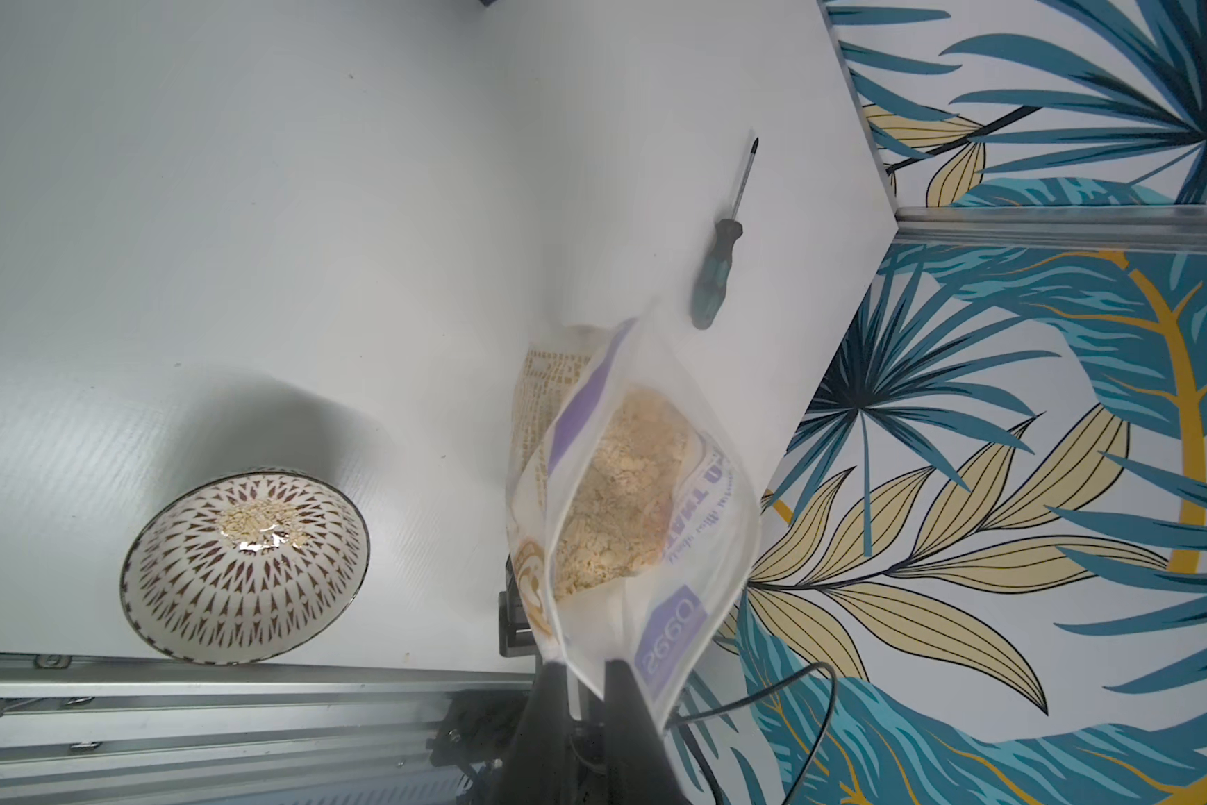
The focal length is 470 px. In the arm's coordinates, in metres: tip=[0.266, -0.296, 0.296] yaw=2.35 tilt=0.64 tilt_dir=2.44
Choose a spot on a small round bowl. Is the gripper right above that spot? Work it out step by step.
Small round bowl: pixel (244, 568)
Where the gripper would land: (322, 350)
Error right in the picture ≈ -0.071 m
Error up in the picture ≈ -0.116 m
Picture right, in the arm's axes = (cos(yaw), sin(yaw)) = (cos(2.35), sin(2.35)) = (-0.703, 0.711)
Picture up, in the arm's axes = (-sin(yaw), cos(yaw)) = (-0.711, -0.703)
Move = error right × picture right + error up × picture up = -0.071 × (-0.703, 0.711) + (-0.116) × (-0.711, -0.703) = (0.132, 0.031) m
New position = tip + move = (0.266, -0.296) + (0.132, 0.031) = (0.398, -0.265) m
Length of the move = √(0.132² + 0.031²) = 0.136 m
Lined up (within 0.02 m)? 0.136 ≥ 0.02, so no
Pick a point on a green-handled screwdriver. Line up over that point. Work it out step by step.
Green-handled screwdriver: pixel (711, 285)
Where the gripper would land: (322, 350)
Error right in the picture ≈ 0.341 m
Error up in the picture ≈ 0.009 m
Picture right, in the arm's axes = (cos(yaw), sin(yaw)) = (cos(2.35), sin(2.35)) = (-0.703, 0.711)
Picture up, in the arm's axes = (-sin(yaw), cos(yaw)) = (-0.711, -0.703)
Move = error right × picture right + error up × picture up = 0.341 × (-0.703, 0.711) + 0.009 × (-0.711, -0.703) = (-0.246, 0.236) m
New position = tip + move = (0.266, -0.296) + (-0.246, 0.236) = (0.020, -0.060) m
Length of the move = √((-0.246)² + 0.236²) = 0.341 m
Lined up before the move (within 0.02 m)? 0.341 ≥ 0.02, so no
